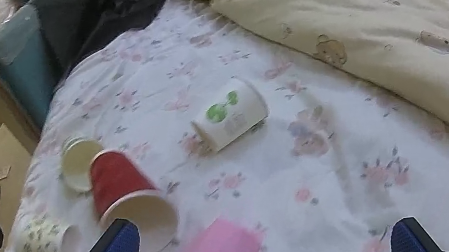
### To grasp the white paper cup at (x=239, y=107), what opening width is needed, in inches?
Around 2.3 in.

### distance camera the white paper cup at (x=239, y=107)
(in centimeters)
Around 37.0 cm.

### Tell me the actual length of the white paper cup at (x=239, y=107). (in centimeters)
Around 8.9 cm.

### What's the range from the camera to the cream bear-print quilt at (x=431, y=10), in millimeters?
Around 406 mm.

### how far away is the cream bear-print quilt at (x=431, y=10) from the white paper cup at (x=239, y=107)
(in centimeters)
Around 33.7 cm.

